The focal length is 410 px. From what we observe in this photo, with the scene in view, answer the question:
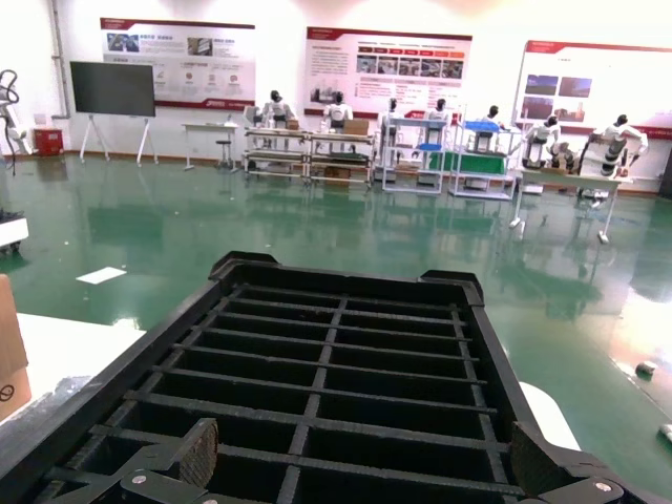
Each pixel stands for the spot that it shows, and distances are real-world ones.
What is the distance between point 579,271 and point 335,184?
3.773 meters

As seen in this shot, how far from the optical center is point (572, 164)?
4.453 metres

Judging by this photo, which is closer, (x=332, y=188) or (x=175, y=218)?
(x=175, y=218)

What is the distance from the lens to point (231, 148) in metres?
6.790

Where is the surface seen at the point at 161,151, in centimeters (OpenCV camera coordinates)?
(-297.8, -173.2, 688.7)

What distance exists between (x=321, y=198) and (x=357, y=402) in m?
5.190

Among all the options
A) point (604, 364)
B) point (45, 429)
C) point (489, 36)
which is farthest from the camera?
point (489, 36)

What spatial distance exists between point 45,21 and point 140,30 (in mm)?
1324

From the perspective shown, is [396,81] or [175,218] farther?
[396,81]

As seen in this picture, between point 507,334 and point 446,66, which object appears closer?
point 507,334

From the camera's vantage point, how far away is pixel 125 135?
6.810m

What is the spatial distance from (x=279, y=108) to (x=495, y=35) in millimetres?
3325

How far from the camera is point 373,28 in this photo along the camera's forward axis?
6.089 m

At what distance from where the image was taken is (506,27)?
5.871m

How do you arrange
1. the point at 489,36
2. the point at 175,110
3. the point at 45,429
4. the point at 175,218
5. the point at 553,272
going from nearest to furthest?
the point at 45,429 → the point at 553,272 → the point at 175,218 → the point at 489,36 → the point at 175,110

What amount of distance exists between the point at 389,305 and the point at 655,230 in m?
6.168

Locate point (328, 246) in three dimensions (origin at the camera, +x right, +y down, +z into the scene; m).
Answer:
(-0.090, -0.075, 3.692)

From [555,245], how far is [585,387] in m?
2.608

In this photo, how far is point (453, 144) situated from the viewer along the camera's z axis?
6.117 m

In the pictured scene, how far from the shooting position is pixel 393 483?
26.2cm

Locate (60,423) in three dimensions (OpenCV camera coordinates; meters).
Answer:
(-0.183, 0.111, 0.268)

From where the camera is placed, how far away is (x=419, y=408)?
1.126 feet

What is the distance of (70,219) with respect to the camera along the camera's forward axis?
3836 millimetres
